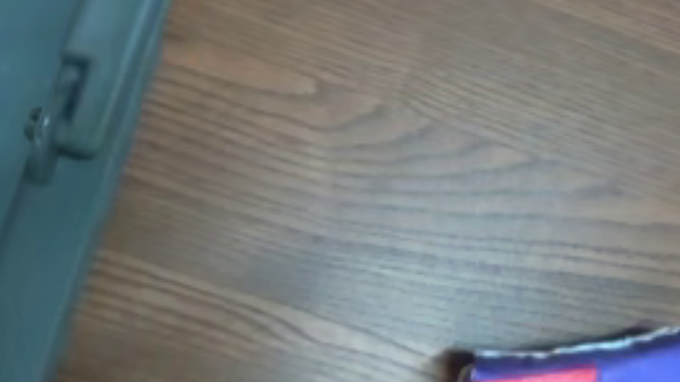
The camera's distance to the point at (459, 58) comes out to 19.2 inches.
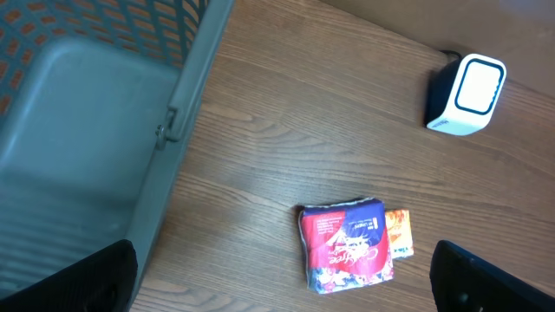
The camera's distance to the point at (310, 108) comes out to 19.5 inches.
